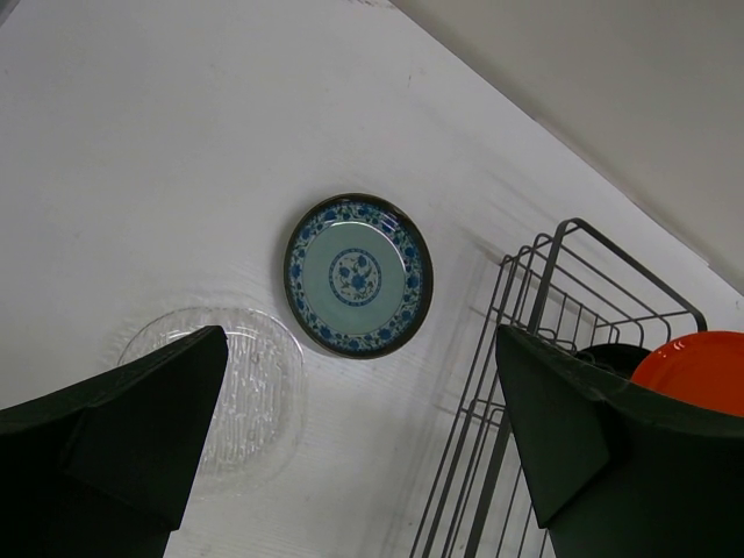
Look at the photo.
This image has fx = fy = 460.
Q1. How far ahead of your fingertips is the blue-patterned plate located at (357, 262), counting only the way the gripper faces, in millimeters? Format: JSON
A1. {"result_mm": 202}

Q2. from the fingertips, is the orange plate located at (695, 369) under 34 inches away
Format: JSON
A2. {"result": true}

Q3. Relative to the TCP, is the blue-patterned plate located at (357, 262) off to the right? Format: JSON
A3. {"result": false}

